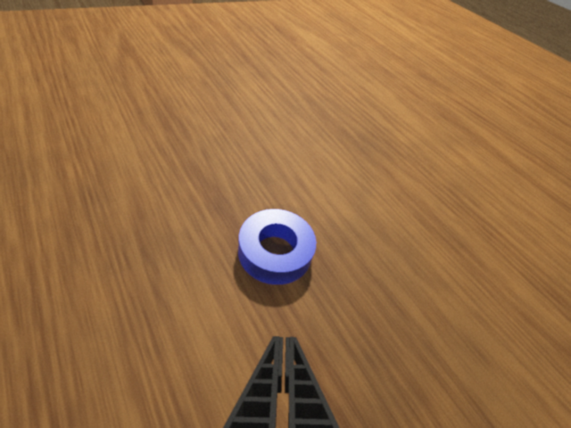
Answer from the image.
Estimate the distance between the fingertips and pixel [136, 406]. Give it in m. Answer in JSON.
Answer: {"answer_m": 0.123}
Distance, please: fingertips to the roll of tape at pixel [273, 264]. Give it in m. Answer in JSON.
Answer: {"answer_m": 0.119}
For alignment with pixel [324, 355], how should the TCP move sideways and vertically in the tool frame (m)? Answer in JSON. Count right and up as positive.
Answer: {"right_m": 0.026, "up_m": -0.069}
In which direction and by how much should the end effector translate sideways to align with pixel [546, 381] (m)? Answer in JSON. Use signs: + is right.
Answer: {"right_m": 0.190}
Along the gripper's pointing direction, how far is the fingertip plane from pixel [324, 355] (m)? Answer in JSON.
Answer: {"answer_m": 0.083}
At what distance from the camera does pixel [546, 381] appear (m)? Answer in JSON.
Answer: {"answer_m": 0.252}
